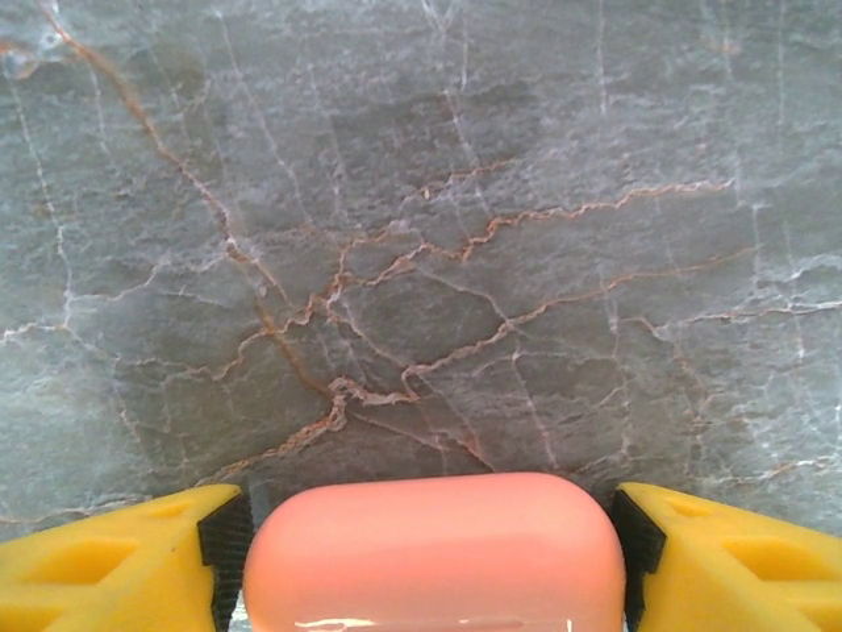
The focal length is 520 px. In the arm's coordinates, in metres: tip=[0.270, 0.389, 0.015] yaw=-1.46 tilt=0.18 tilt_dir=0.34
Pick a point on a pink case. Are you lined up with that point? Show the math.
Pink case: at (434, 569)
Spot straight below the gripper: (428, 505)
Error right in the image ≈ 0.002 m
Error up in the image ≈ 0.005 m (measured parallel to the ground, though from here the point appears below the landing spot)
Image right, in the arm's axes = (cos(yaw), sin(yaw)) = (cos(-1.46), sin(-1.46)) = (0.111, -0.994)
Image up, in the arm's axes = (-sin(yaw), cos(yaw)) = (0.994, 0.111)
Move = error right × image right + error up × image up = 0.002 × (0.111, -0.994) + 0.005 × (0.994, 0.111) = (0.005, -0.001) m
Goal = tip + move = (0.270, 0.389) + (0.005, -0.001) = (0.275, 0.388) m
Distance to move = √(0.005² + (-0.001)²) = 0.005 m
Lined up (within 0.02 m)? 0.005 < 0.02, so yes
